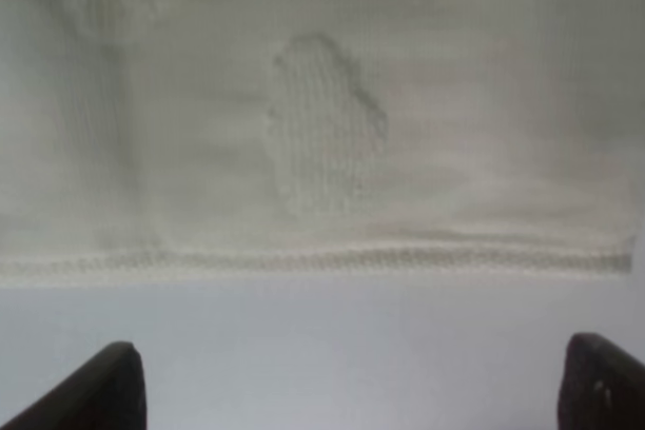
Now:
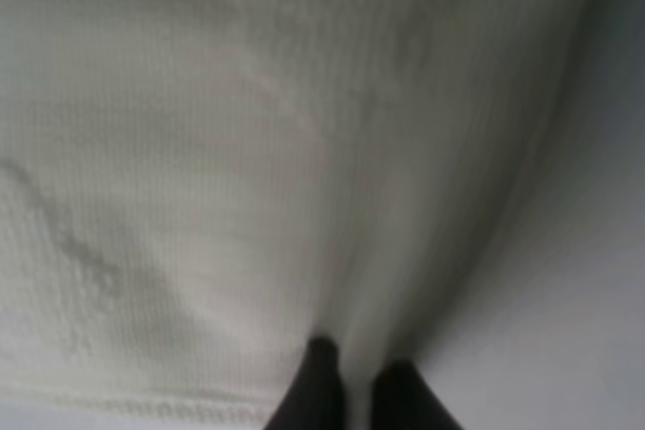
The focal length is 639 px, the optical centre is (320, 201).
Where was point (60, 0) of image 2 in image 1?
out of view
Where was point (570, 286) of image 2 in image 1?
out of view
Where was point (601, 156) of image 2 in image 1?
out of view
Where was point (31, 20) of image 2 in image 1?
out of view
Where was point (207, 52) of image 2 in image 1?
out of view
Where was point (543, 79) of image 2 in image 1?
out of view
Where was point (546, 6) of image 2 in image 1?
out of view
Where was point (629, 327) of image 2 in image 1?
out of view
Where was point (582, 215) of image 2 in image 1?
out of view
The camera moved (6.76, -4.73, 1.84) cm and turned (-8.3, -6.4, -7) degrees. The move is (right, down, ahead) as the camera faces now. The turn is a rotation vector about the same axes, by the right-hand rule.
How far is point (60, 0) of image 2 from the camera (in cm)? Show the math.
Same point in image 1: out of view, so can't triangulate
Depth by eye ≈ 9.3 cm
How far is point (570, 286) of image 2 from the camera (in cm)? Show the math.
Same point in image 1: out of view, so can't triangulate
Depth by eye ≈ 11.3 cm
